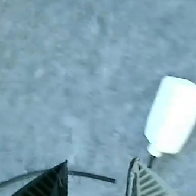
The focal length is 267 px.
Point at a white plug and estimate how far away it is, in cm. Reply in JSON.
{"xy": [174, 119], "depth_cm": 17.6}
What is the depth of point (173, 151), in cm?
18.9
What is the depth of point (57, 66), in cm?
18.3
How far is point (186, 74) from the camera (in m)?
0.186
